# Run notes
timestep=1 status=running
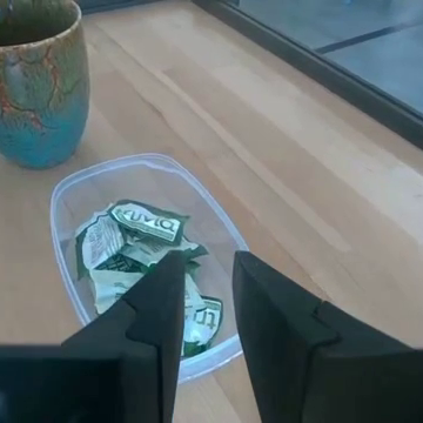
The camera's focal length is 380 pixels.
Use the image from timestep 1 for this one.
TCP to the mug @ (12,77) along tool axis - 15.6cm
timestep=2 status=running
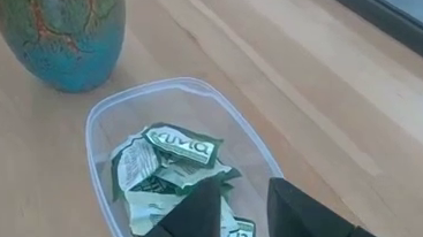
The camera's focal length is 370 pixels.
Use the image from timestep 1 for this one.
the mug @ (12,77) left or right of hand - left
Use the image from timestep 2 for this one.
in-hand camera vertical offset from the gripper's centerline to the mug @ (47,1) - up 5.5cm
